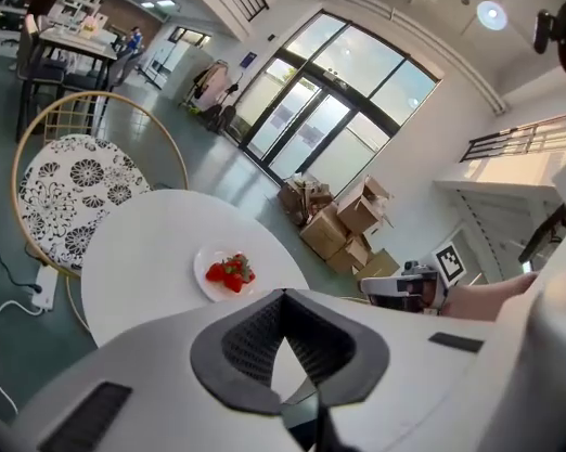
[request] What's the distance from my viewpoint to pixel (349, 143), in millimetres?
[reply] approximately 3070mm
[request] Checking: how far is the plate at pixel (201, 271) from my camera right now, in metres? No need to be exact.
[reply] approximately 0.28m
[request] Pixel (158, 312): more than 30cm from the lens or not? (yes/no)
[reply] no
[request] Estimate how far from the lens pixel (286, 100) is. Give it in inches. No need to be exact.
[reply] approximately 125in
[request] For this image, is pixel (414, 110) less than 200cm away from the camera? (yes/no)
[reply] no
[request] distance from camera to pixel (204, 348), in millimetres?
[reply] approximately 49mm
